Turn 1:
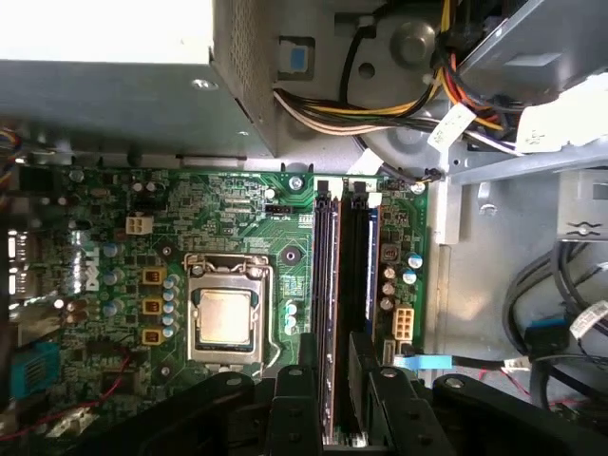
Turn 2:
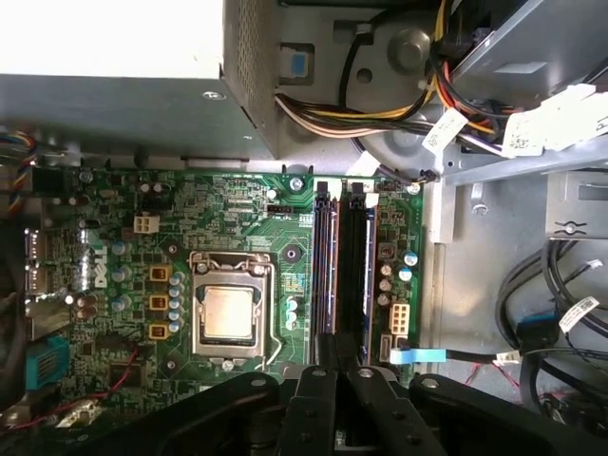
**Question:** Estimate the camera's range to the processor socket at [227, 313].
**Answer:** Approximately 233 millimeters.

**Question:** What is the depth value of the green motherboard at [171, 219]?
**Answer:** Looks like 236 millimeters.

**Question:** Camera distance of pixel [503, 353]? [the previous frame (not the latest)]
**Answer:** Maybe 245 millimeters.

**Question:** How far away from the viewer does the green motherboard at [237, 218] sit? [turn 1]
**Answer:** Somewhere near 226 millimeters.

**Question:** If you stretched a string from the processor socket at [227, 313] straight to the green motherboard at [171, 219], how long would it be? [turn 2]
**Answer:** 69 millimeters

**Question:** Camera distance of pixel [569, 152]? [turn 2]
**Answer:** Its depth is about 119 millimeters.

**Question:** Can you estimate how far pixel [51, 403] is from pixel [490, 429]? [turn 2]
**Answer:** The distance is about 262 millimeters.

